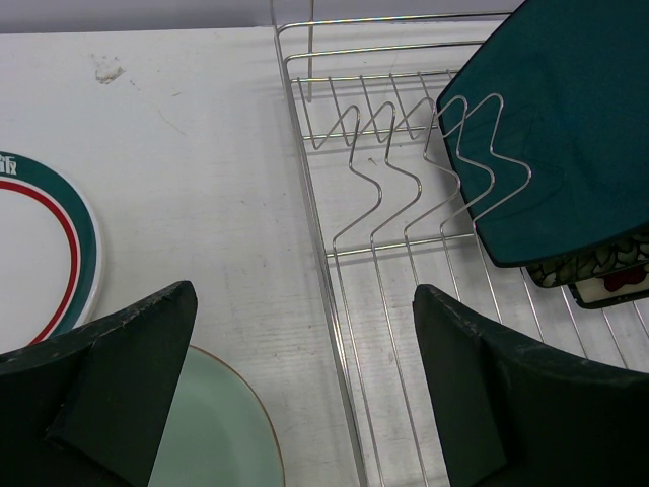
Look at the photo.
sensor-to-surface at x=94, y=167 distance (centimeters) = 34.6
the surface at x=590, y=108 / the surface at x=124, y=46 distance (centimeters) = 40.7
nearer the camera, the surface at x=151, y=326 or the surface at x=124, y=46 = surface at x=151, y=326
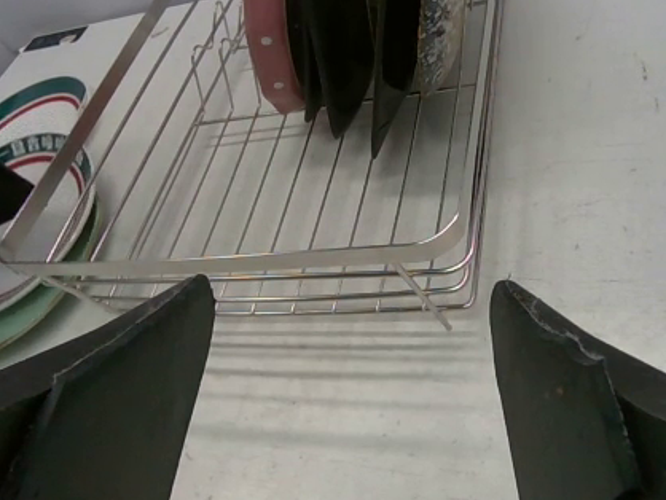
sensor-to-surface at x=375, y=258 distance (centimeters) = 29.3
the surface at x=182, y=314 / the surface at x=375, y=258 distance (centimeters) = 17.0
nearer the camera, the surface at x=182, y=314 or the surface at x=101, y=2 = surface at x=182, y=314
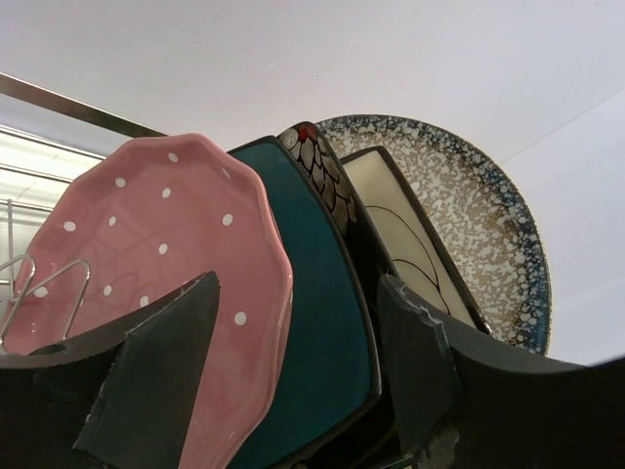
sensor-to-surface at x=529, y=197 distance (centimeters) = 61.6
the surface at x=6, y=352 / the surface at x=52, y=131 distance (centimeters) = 20.8
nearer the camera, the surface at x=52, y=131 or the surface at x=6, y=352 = surface at x=6, y=352
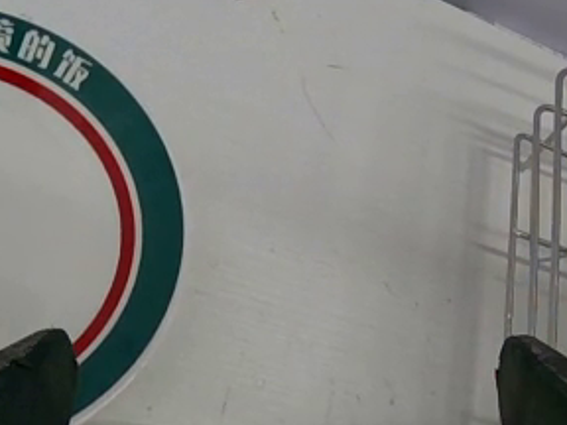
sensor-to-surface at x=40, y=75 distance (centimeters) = 35.9
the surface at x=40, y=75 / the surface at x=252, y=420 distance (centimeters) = 18.4
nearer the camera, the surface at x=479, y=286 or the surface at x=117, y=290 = surface at x=117, y=290
